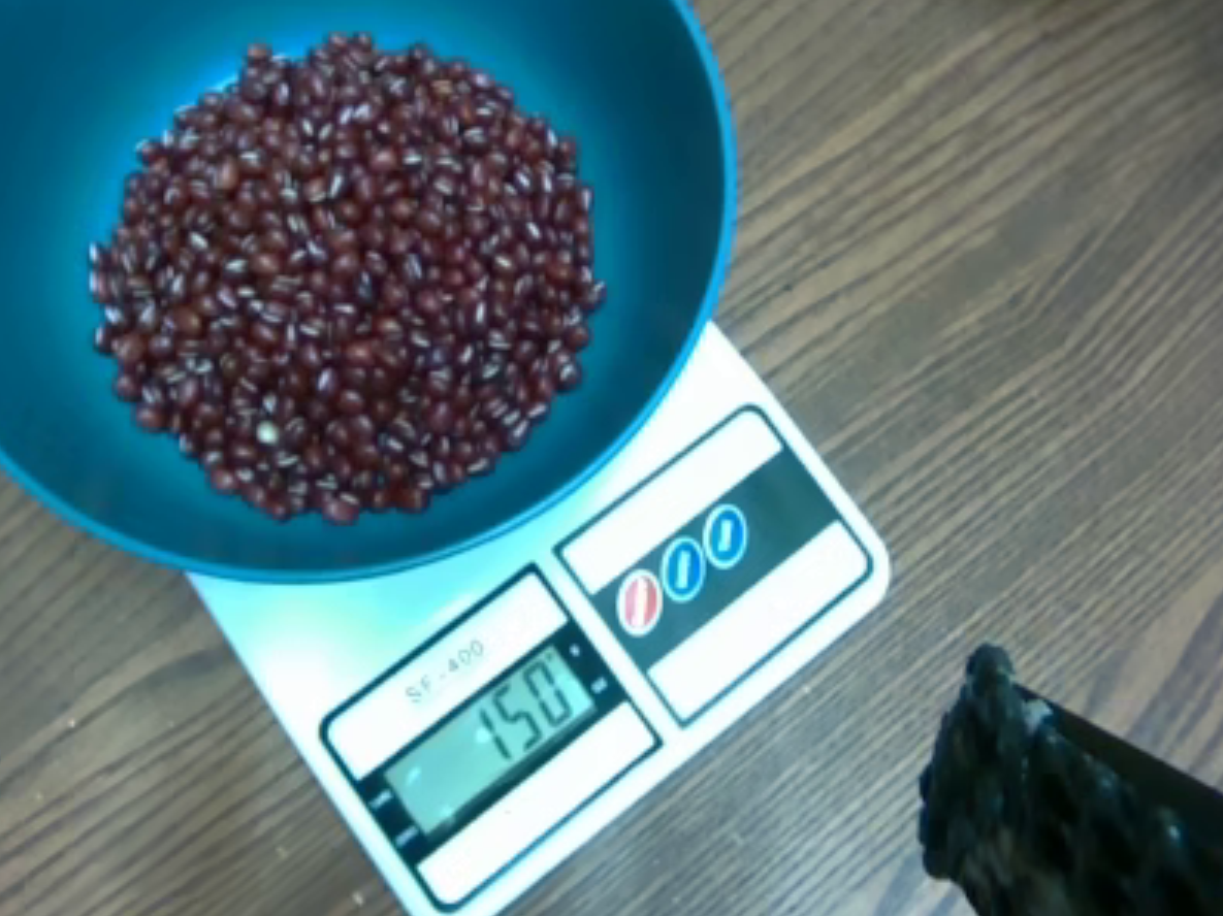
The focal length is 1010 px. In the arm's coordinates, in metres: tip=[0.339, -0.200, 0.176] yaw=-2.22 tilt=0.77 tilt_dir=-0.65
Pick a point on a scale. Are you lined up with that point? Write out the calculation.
Scale: pixel (493, 685)
Where the gripper would land if lowered vertically: (465, 706)
Gap right in the picture: about 0.006 m
Gap up in the picture: about 0.005 m
Picture right, in the arm's axes = (cos(yaw), sin(yaw)) = (cos(-2.22), sin(-2.22)) = (-0.605, -0.797)
Picture up, in the arm's axes = (-sin(yaw), cos(yaw)) = (0.797, -0.605)
Move = gap right * picture right + gap up * picture up = 0.006 * (-0.605, -0.797) + 0.005 * (0.797, -0.605) = (0.000, -0.008) m
Goal = tip + move = (0.339, -0.200) + (0.000, -0.008) = (0.339, -0.208) m
Distance to move = sqrt(0.000^2 + (-0.008)^2) = 0.008 m
Lined up (within 0.02 m)? 0.008 < 0.02, so yes
